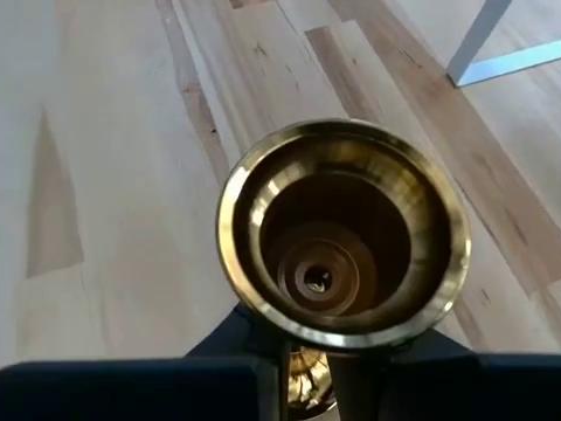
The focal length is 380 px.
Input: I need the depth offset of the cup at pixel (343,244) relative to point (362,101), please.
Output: -0.189 m
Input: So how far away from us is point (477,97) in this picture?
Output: 0.271 m
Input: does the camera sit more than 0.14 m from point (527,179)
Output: yep
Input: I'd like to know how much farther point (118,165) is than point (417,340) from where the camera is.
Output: 0.171 m
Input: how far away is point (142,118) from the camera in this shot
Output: 0.250 m
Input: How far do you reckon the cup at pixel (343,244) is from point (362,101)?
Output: 0.211 m
